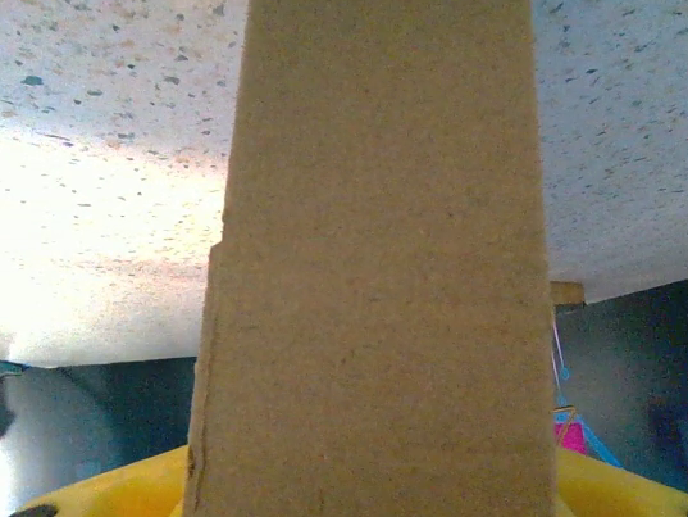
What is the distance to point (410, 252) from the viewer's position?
2.37 inches

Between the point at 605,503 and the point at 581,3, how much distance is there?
9.3 cm

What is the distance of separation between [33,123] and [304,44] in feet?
0.300

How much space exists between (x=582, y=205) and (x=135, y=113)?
195 millimetres

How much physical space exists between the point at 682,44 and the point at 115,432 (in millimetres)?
863

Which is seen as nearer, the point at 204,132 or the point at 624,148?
the point at 204,132

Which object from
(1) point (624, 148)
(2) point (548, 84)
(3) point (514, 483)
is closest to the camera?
(3) point (514, 483)

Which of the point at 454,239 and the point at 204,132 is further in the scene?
the point at 204,132

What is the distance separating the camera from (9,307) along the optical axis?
1.045 ft

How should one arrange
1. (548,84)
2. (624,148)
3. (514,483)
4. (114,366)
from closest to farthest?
(514,483), (548,84), (624,148), (114,366)

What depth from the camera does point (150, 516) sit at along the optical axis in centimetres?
6.9

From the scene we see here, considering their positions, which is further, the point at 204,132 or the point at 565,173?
the point at 565,173

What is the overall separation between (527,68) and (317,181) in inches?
1.23

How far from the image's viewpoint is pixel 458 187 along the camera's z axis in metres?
0.062

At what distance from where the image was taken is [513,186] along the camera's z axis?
0.202 ft

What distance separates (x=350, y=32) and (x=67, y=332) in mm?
450

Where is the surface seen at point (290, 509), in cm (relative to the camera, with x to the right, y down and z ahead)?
(-0.6, 2.8, 5.5)

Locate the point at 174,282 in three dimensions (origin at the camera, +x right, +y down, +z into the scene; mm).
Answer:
(-100, 15, 298)

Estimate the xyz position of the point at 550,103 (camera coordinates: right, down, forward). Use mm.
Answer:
(57, -43, 137)

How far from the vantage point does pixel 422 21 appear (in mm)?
67

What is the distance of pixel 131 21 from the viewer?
0.095 metres

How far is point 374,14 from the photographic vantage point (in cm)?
6.8

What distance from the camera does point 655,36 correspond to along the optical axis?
11.3 cm
